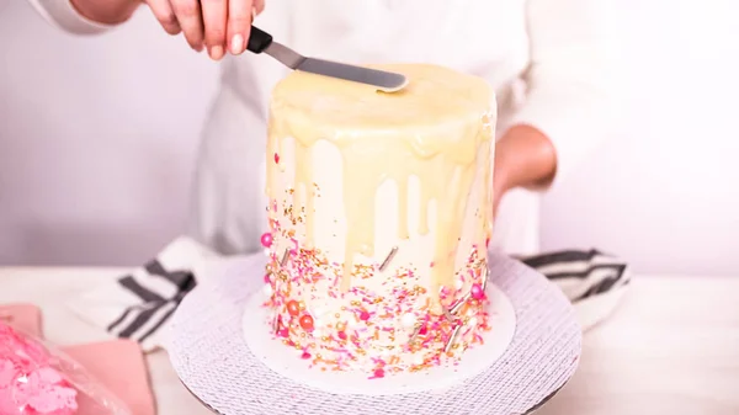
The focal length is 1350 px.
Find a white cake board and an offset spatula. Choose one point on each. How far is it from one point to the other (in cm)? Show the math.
White cake board: pixel (389, 382), depth ≈ 90.0 cm
Offset spatula: pixel (323, 65), depth ≈ 94.0 cm
Difference in the image plane ≈ 22.0 cm
Depth difference = 94.0 − 90.0 = 4.0 cm
Total distance = √(difference in the image plane² + depth difference²) = √(22.0² + 4.0²) = 22.4 cm
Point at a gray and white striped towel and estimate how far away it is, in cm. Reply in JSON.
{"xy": [182, 267], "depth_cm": 116.3}
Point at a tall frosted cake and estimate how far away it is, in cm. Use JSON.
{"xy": [378, 219], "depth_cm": 87.4}
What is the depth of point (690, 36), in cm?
128.8
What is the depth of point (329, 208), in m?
0.88
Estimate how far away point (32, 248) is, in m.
1.52
